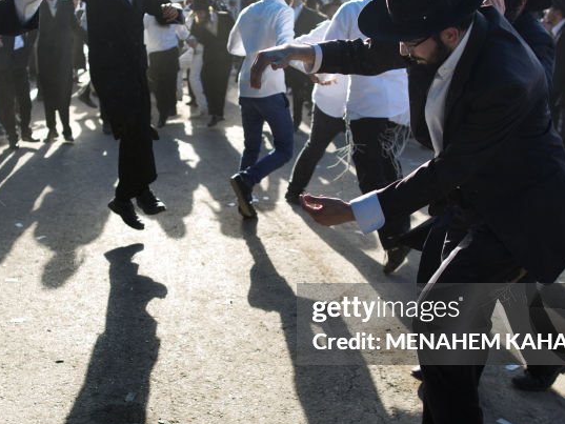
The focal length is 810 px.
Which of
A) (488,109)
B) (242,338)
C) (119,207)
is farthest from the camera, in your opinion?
(119,207)

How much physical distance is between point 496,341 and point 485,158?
2307mm

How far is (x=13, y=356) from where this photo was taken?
14.5 feet

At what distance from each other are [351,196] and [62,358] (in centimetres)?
470

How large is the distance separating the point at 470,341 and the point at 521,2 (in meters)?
2.35

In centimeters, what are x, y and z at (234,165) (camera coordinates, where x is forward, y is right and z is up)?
(982, -59, 56)

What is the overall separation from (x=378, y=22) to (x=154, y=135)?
6.18 metres

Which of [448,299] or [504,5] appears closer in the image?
[448,299]

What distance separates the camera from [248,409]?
13.0 feet

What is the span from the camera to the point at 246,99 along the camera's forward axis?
289 inches

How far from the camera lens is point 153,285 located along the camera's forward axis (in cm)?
561

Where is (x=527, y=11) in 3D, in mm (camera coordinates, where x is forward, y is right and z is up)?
(4757, 1376, 1139)

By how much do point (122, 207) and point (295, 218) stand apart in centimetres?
174

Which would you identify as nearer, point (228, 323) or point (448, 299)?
point (448, 299)

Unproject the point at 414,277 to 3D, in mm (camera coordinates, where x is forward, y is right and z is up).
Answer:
(6072, 951, -477)

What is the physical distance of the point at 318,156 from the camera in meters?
7.45

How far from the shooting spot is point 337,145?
39.1 ft

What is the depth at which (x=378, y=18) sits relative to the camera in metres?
3.17

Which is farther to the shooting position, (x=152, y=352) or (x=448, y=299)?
(x=152, y=352)

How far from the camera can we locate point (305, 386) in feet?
13.9

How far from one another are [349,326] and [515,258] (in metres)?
2.03

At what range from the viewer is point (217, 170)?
952 cm

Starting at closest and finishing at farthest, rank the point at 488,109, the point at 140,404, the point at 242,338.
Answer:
the point at 488,109, the point at 140,404, the point at 242,338
